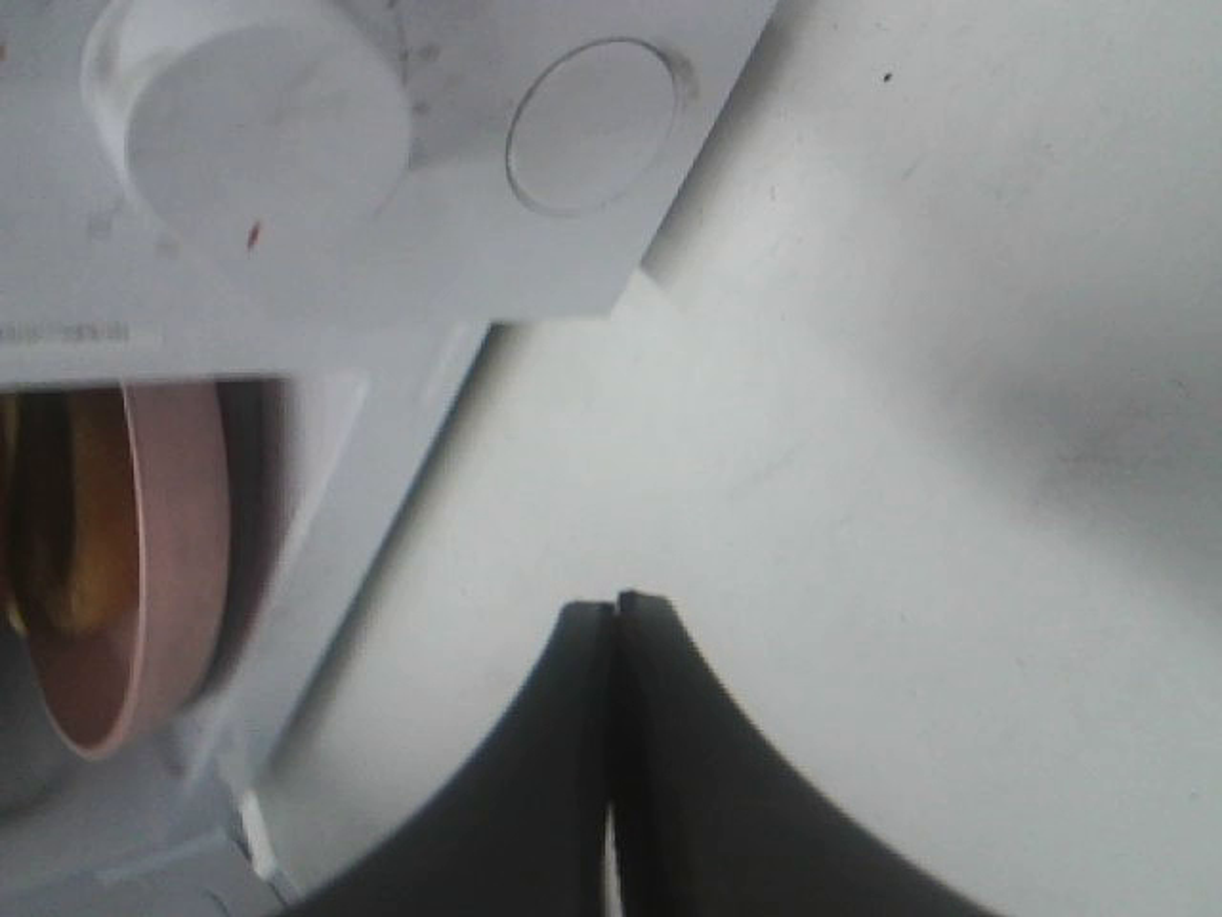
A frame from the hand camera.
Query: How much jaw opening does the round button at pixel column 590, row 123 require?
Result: about 3.4 centimetres
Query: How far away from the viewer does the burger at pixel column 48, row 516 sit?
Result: about 33.6 centimetres
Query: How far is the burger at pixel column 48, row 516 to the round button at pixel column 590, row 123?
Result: about 27.2 centimetres
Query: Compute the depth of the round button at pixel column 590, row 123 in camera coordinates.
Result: about 16.5 centimetres
